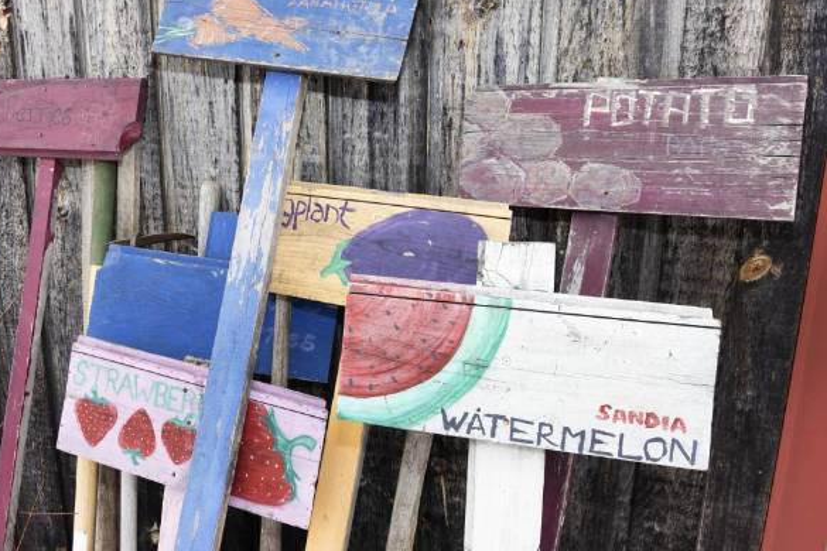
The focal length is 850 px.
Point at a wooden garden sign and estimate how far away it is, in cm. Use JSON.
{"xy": [297, 43], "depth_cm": 111.1}
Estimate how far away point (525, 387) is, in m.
0.84
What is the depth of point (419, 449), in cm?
113.4
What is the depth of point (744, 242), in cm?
110.1
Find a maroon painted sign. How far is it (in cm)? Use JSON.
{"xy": [641, 147], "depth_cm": 100.6}
